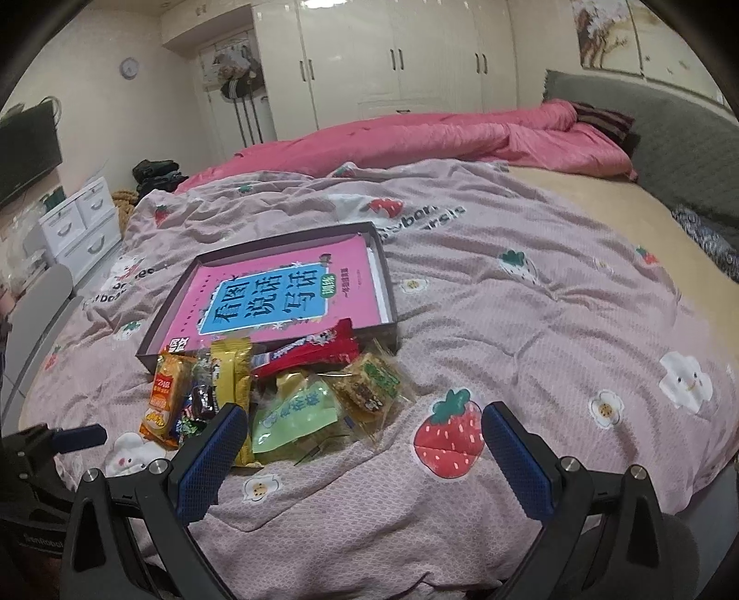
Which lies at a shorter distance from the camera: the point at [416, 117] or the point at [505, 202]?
the point at [505, 202]
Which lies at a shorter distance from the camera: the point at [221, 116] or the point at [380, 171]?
the point at [380, 171]
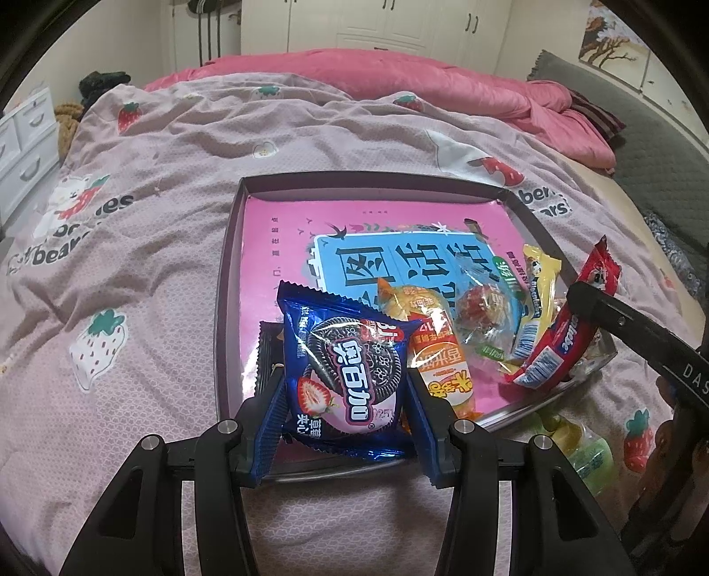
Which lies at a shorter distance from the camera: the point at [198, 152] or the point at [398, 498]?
the point at [398, 498]
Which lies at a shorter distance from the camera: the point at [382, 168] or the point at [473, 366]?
the point at [473, 366]
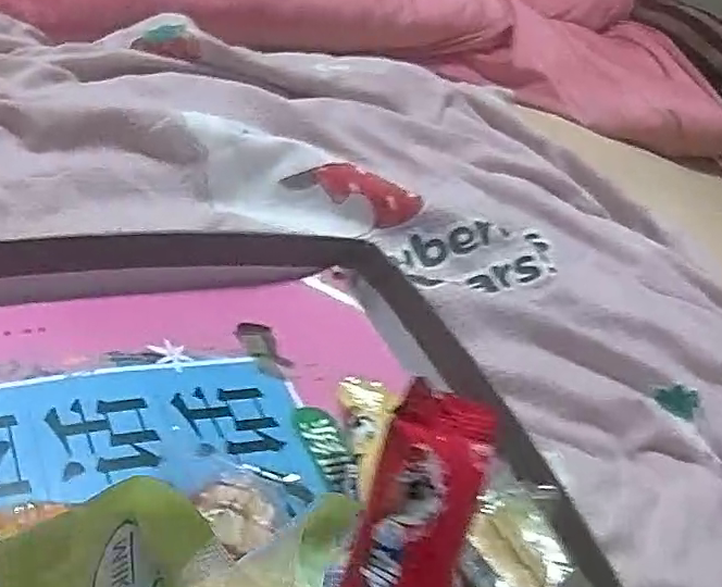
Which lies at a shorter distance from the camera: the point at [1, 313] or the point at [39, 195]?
the point at [1, 313]
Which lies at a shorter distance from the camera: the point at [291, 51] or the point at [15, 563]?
the point at [15, 563]
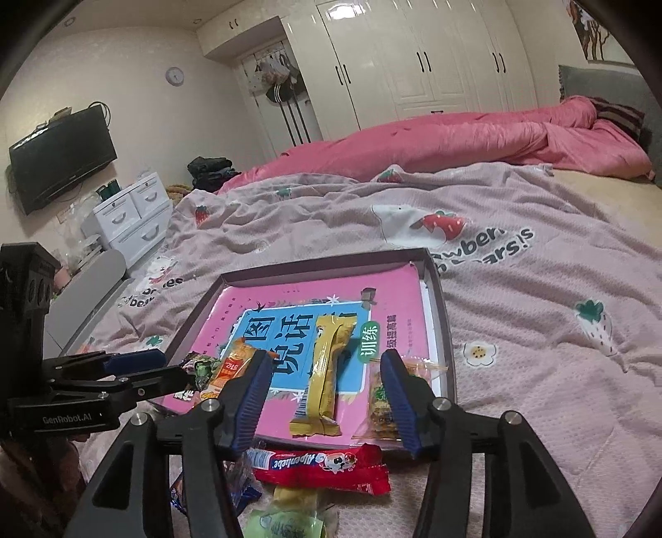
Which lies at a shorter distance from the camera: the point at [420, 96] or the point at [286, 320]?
the point at [286, 320]
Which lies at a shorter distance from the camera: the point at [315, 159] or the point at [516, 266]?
the point at [516, 266]
